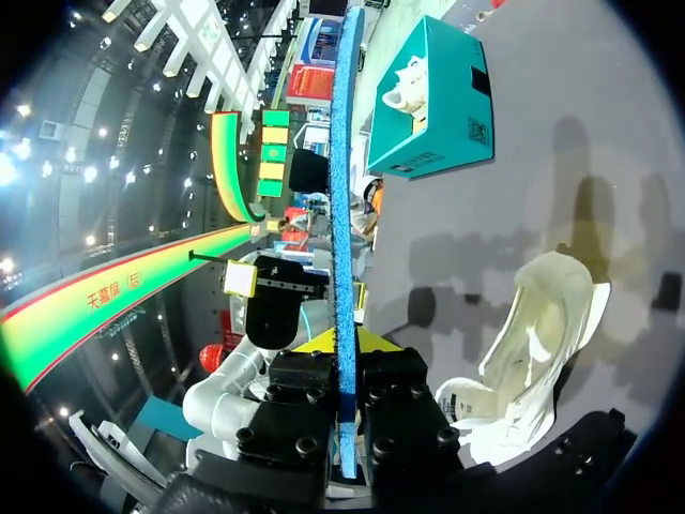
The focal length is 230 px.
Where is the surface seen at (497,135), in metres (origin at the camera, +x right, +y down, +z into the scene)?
(0.261, -0.192, 0.291)

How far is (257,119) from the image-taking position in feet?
23.09

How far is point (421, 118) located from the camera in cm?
54.1

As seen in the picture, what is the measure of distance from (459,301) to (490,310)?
0.09 metres

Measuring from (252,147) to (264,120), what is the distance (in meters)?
1.12

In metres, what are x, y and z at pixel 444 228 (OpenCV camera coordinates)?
(0.218, -0.041, 0.462)

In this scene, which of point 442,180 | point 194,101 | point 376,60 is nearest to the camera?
point 442,180

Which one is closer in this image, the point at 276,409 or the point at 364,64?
the point at 276,409

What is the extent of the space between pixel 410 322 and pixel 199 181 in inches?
323.54

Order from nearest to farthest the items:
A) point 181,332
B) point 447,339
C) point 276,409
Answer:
point 276,409, point 447,339, point 181,332

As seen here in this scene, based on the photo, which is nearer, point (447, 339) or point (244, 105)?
point (447, 339)

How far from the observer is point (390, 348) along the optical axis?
0.10 meters

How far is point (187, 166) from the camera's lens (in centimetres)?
567.3

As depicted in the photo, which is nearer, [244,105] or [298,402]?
[298,402]

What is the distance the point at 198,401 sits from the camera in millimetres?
327

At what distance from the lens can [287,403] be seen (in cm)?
6.5

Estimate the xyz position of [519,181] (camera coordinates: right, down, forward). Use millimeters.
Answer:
(259, -97, 253)

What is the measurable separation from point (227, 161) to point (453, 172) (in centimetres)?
804.8

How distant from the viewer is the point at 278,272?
0.804 ft

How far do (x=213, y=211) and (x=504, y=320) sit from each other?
879.8cm

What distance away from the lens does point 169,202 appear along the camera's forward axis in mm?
5270

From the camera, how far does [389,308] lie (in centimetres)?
72.7

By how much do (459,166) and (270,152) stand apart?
8.24m
